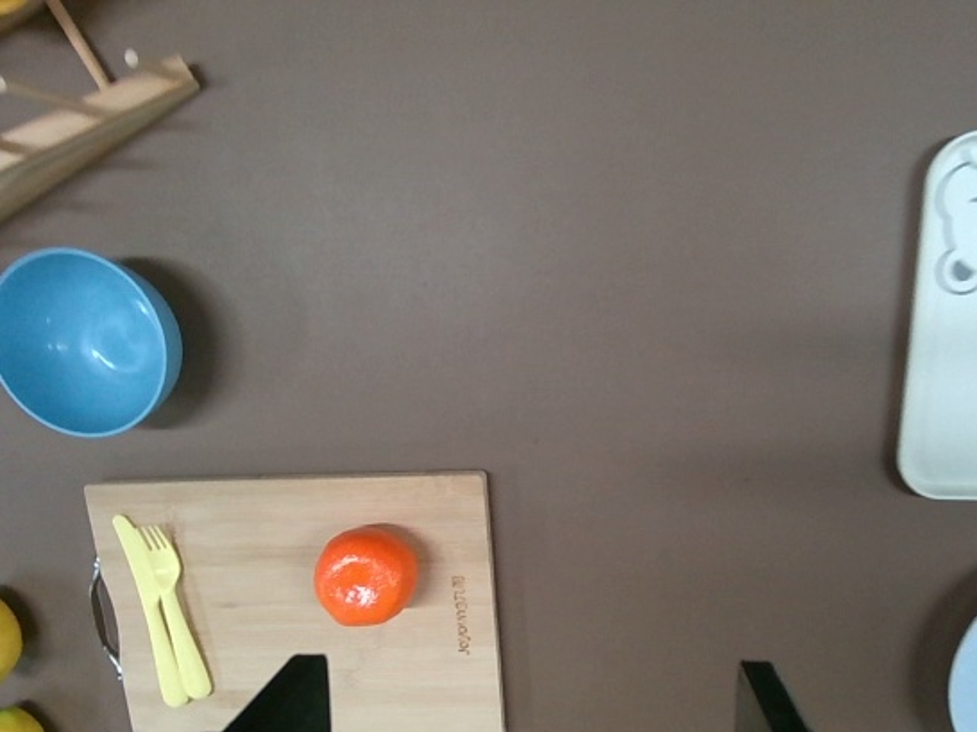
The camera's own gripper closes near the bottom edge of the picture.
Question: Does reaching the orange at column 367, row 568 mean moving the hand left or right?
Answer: Pretty sure it's left.

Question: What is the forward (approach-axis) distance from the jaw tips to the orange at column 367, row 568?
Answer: The orange at column 367, row 568: 33.4 cm.

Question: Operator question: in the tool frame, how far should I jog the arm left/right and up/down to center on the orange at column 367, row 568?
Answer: Shift 14.3 cm to the left and 6.2 cm down.

